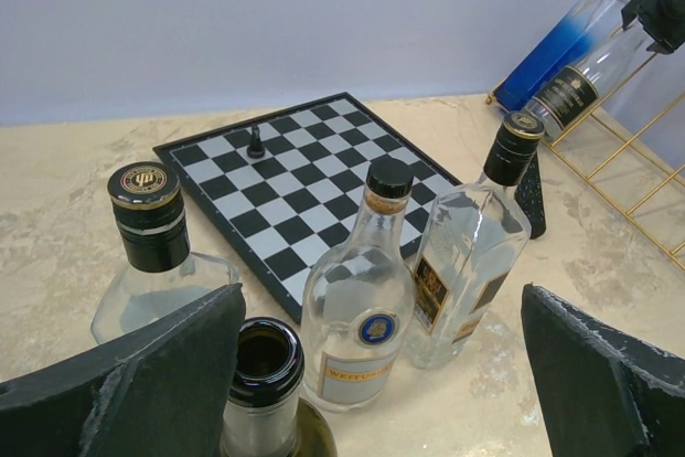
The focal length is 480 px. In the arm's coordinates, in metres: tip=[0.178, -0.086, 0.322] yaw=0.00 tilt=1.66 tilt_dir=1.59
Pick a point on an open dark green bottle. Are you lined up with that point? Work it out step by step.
Open dark green bottle: at (263, 388)
Going straight down, the gripper lands at: (338, 448)
Gap right in the image ≈ -0.033 m
Gap up in the image ≈ -0.020 m, ignoring height (the point only appears above the landing spot because of the viewpoint)
Image right, in the arm's axes = (cos(yaw), sin(yaw)) = (cos(0.00), sin(0.00)) = (1.000, 0.000)
Image up, in the arm's axes = (-sin(yaw), cos(yaw)) = (0.000, 1.000)
Move = gap right × image right + gap up × image up = -0.033 × (1.000, 0.000) + (-0.020) × (0.000, 1.000) = (-0.033, -0.020) m
Goal = tip + move = (0.178, -0.086) + (-0.033, -0.020) = (0.145, -0.106) m
Length of the move = √((-0.033)² + (-0.020)²) = 0.039 m
Lined up (within 0.02 m)? 0.039 ≥ 0.02, so no
